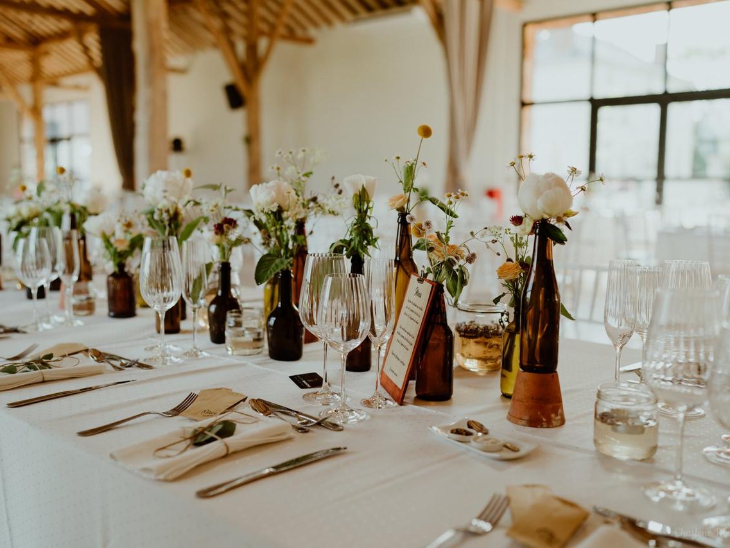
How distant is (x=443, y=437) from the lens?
42.6 inches

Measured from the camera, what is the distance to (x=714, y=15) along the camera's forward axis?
25.6 ft

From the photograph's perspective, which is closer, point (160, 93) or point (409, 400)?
point (409, 400)

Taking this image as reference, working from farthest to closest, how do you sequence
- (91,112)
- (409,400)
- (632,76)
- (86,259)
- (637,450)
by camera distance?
(91,112) > (632,76) > (86,259) > (409,400) > (637,450)

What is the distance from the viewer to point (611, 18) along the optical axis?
845 centimetres

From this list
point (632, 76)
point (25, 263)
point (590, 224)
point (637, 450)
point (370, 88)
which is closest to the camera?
point (637, 450)

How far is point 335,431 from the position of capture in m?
1.12

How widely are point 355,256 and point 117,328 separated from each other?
84 cm

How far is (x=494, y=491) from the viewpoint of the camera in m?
0.91

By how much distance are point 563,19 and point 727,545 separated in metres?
8.77

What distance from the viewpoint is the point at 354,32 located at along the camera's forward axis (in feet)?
33.8

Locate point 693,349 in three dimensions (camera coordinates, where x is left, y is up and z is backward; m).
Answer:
(-0.41, -0.09, -0.90)

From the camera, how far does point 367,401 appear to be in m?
1.27

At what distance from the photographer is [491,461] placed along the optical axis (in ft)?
3.33

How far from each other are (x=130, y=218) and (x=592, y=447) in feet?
5.07

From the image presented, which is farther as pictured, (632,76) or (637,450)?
(632,76)

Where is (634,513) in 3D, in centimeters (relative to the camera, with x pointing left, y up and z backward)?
(-32, -29, -85)

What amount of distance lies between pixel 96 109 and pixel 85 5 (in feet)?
12.0

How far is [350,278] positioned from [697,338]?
0.50 metres

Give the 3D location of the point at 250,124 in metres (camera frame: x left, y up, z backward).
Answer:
(1.64, 2.13, -10.00)

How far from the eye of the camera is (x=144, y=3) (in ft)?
22.2

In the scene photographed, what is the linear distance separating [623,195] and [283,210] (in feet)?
25.6

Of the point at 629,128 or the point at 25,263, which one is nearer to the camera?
the point at 25,263
